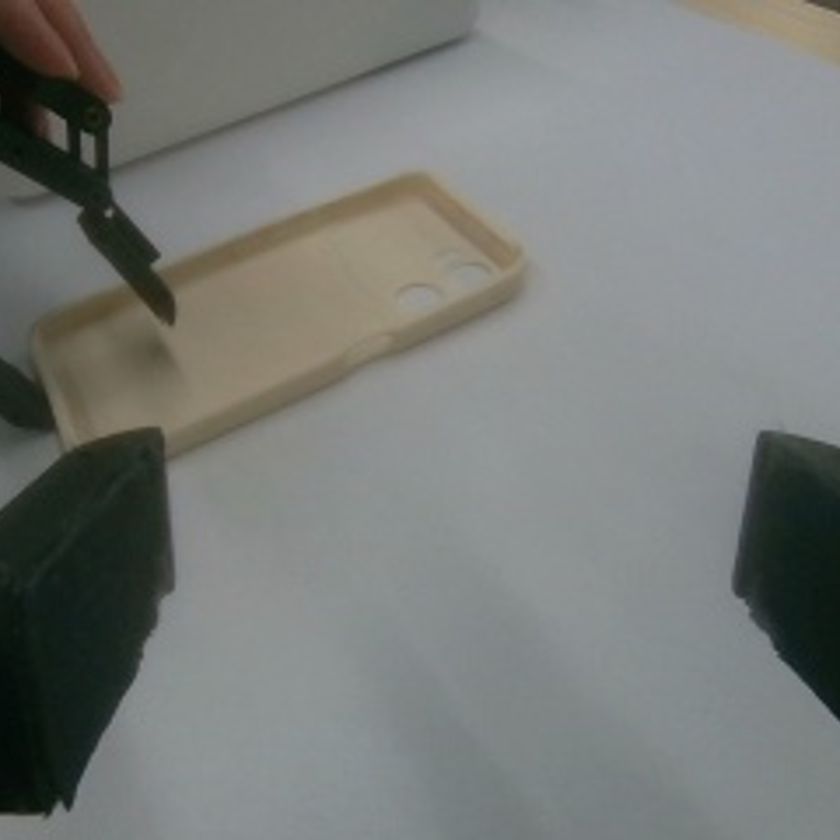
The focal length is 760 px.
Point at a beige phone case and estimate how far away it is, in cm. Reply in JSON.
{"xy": [320, 292], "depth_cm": 28.0}
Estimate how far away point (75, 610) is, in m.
0.072
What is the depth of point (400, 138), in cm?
34.6
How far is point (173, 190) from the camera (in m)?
0.334
